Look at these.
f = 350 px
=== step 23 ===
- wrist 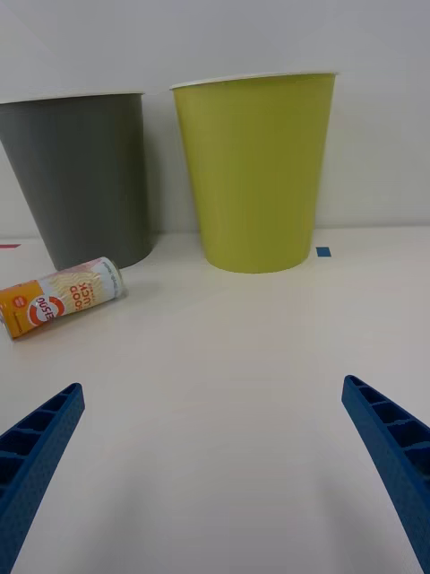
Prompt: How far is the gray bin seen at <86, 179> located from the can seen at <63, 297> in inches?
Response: They're about 6.3 inches apart.

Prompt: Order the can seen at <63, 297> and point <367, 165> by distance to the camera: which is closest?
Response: the can seen at <63, 297>

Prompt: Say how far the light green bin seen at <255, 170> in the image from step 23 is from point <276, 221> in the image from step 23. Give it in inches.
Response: I get 2.7 inches.

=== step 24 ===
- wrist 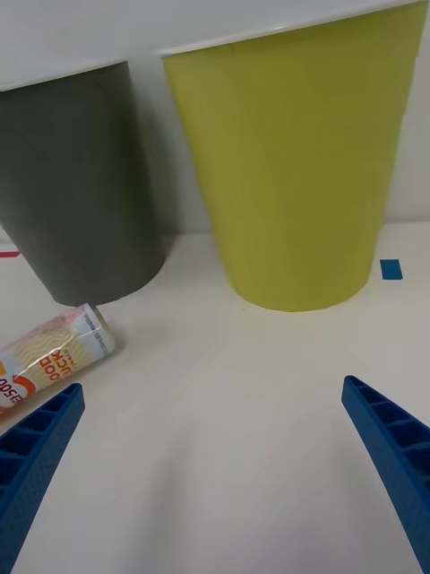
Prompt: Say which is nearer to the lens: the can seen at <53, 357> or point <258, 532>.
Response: Point <258, 532>, by the look of it.

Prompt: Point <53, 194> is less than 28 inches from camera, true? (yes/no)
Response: yes

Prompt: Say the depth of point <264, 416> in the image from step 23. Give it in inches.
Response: It's about 10.2 inches away.

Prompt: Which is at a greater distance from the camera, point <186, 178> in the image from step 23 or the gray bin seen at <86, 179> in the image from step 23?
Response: Probably point <186, 178> in the image from step 23.

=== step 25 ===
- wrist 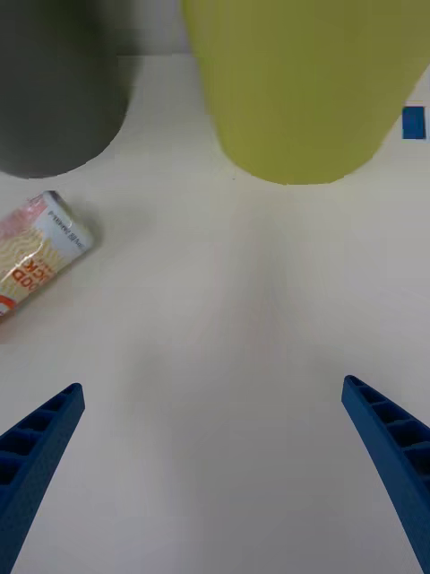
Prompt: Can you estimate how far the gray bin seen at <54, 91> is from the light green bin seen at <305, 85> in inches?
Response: The distance is about 7.4 inches.

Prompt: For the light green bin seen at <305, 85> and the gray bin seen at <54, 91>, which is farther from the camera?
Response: The gray bin is farther.

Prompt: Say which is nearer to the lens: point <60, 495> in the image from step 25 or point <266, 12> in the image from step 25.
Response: Point <266, 12> in the image from step 25 is closer.

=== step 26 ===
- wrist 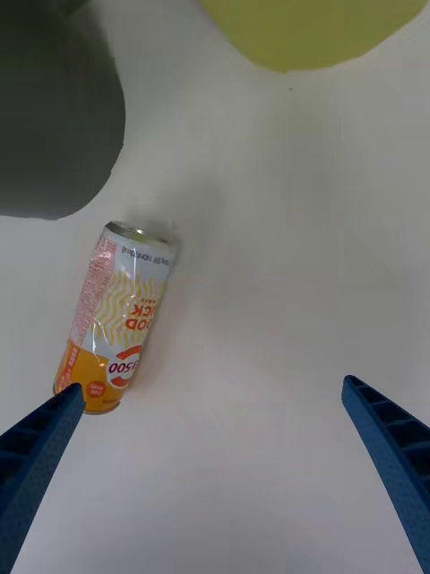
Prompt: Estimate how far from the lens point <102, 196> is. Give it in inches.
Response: About 11.6 inches from the camera.

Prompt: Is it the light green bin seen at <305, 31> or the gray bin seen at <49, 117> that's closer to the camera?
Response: The light green bin sits closer.

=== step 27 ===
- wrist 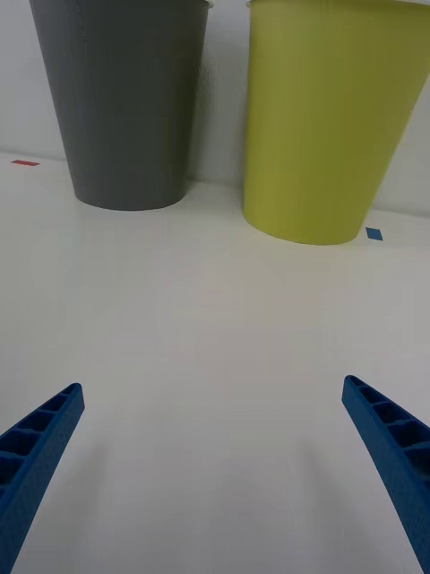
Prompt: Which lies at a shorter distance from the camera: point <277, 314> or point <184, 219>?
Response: Point <277, 314>, I think.

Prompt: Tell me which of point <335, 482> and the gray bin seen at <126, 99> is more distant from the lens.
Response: Probably the gray bin seen at <126, 99>.

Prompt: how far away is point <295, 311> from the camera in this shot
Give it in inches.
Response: Point <295, 311> sits about 11.9 inches away.

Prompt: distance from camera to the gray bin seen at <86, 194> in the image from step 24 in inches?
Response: Close to 13.1 inches.

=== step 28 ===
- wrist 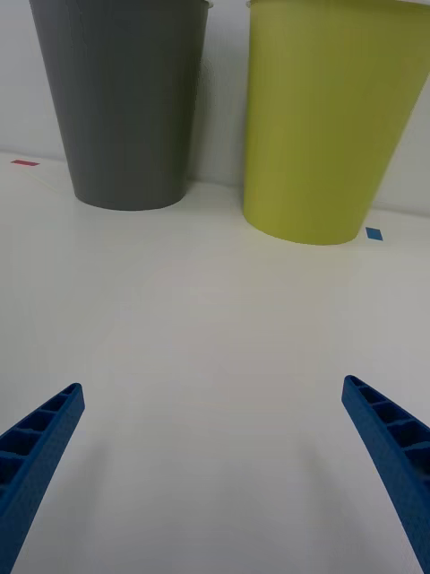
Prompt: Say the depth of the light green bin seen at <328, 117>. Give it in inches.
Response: 13.1 inches from the camera.

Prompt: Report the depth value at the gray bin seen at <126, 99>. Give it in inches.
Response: About 14.8 inches.

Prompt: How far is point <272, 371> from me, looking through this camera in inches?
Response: It's about 9.5 inches away.

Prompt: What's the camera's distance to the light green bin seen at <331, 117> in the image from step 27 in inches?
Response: It's 13.1 inches away.

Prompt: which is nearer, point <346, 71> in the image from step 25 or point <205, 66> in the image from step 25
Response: Should be point <346, 71> in the image from step 25.

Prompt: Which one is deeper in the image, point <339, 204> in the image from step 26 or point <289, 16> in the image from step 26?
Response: Point <339, 204> in the image from step 26 is more distant.

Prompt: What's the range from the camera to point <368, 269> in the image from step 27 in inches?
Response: Looks like 14.9 inches.

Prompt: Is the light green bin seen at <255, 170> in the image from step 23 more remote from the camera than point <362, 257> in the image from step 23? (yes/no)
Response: no

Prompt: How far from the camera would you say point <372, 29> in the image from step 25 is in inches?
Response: About 6.7 inches from the camera.

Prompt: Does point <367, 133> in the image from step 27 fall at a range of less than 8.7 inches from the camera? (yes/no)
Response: no

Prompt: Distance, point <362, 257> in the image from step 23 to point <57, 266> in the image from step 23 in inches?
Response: That's roughly 17.4 inches.

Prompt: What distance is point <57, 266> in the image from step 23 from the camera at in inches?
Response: About 20.5 inches from the camera.

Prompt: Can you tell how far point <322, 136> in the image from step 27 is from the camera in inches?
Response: I'd estimate 13.6 inches.

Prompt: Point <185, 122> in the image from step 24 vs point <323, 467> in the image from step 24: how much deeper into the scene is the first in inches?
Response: Around 2.2 inches deeper.

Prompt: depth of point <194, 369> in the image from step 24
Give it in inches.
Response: Maybe 12.0 inches.

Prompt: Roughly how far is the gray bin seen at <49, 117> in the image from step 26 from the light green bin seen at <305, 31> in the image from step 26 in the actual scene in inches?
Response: roughly 6.3 inches

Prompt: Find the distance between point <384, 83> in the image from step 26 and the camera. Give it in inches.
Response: Point <384, 83> in the image from step 26 sits about 8.2 inches away.

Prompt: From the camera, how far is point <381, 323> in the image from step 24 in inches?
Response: The depth is 12.3 inches.

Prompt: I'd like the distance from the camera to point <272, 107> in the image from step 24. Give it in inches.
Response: 8.9 inches or so.

